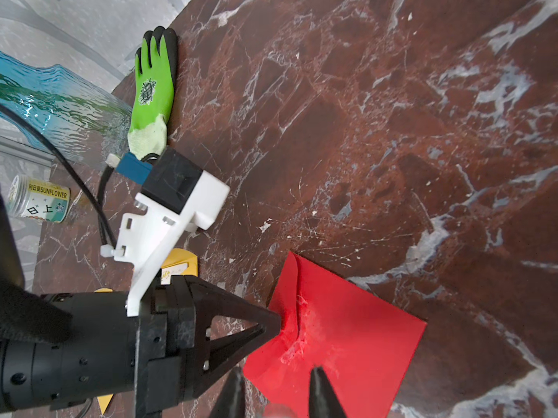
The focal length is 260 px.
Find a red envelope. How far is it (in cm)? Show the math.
Position in the image: (346, 331)
Edges: (280, 332), (400, 384)
Span in the image = √((400 - 280)² + (384 - 332)²) = 131 px
Actual span ≈ 9.0 cm
Depth = focal length × actual span / span in the image = 260 × 9.0 / 131 = 17.9 cm
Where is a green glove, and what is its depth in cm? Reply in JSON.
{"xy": [155, 54], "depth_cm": 41.2}
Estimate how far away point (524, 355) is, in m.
0.134
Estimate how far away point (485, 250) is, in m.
0.151
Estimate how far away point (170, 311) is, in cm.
13.6
